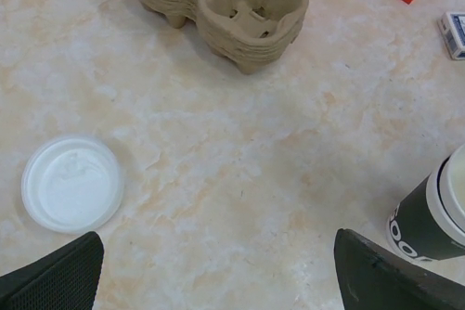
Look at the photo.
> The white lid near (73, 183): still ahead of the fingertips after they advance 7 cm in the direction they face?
yes
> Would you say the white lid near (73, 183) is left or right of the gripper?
left
